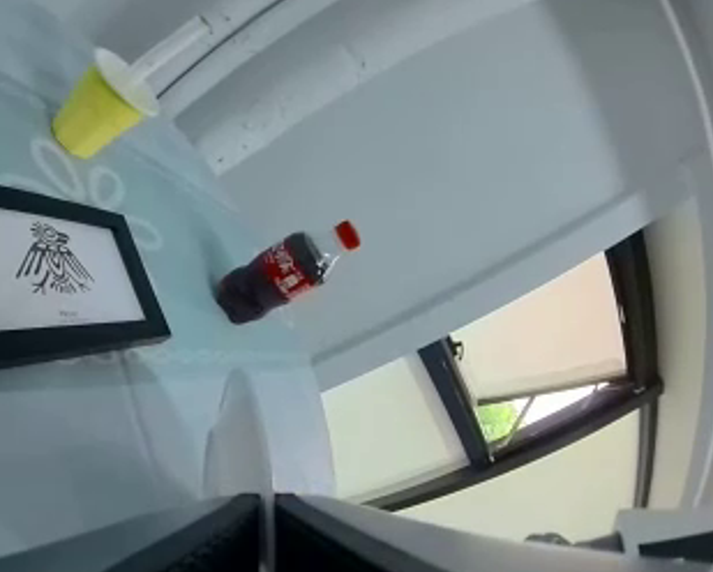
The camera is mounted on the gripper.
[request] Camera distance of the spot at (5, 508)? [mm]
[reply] ~78mm
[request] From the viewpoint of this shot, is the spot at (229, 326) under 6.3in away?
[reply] no
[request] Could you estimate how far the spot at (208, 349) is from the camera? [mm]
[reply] ~291mm
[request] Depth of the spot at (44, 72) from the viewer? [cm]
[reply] ~23.5cm
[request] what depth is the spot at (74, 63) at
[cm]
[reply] ~29.5cm
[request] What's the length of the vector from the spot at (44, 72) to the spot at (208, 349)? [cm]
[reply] ~33.4cm
